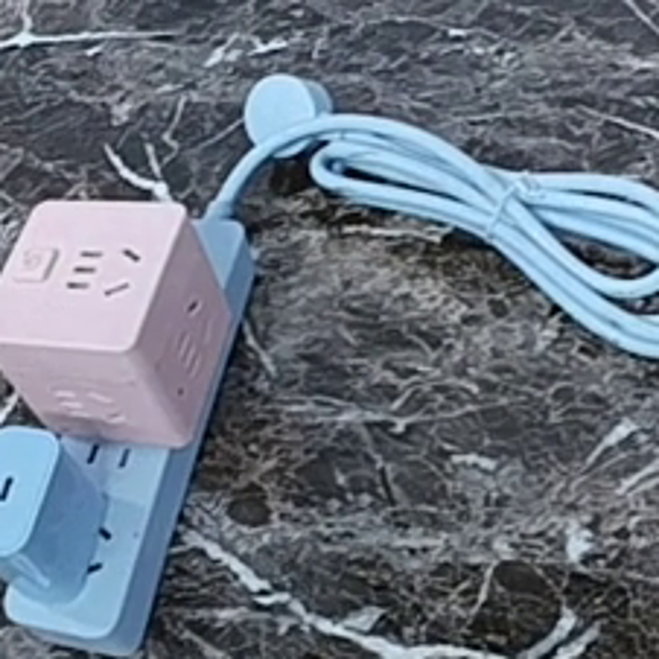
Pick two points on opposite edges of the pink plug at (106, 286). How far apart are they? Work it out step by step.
True size ≈ 8.0 cm
Endpoints: (93, 437), (114, 202)
Size in the image = √((114 - 93)² + (437 - 202)²) = 236 px
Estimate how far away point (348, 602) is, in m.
0.326
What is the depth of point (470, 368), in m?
0.371
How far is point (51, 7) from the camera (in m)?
0.548
